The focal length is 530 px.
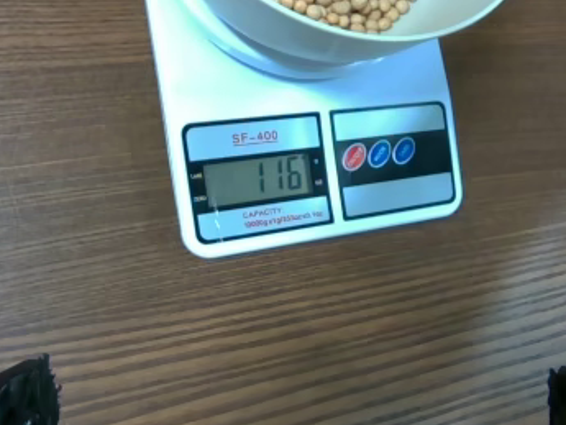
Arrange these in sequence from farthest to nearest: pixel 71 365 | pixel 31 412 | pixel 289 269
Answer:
pixel 289 269
pixel 71 365
pixel 31 412

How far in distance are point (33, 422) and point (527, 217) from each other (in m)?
0.294

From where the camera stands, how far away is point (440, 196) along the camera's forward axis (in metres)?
0.282

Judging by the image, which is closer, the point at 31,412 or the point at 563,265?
the point at 31,412

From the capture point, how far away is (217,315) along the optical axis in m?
0.260

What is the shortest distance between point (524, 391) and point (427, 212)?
0.122 meters

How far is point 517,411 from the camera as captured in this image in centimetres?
29.6

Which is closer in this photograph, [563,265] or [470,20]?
[470,20]

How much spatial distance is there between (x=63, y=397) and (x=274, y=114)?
159 millimetres

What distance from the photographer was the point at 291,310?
0.884 feet

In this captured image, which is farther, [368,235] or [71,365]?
[368,235]

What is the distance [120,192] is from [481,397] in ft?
0.726

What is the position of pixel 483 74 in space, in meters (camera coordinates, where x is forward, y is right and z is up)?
(0.318, 0.123, 0.085)

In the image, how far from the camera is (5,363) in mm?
235

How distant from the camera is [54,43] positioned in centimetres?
25.6

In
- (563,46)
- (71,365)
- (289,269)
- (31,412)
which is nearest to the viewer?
(31,412)

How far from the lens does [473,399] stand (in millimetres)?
290

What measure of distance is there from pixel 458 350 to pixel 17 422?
251 mm

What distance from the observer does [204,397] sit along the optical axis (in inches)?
9.99

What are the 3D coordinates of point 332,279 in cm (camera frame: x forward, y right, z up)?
(27.7, 2.6, -3.5)

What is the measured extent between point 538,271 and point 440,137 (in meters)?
0.107

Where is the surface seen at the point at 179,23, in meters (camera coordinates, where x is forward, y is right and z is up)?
(0.247, -0.047, 0.087)

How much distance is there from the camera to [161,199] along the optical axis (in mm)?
260
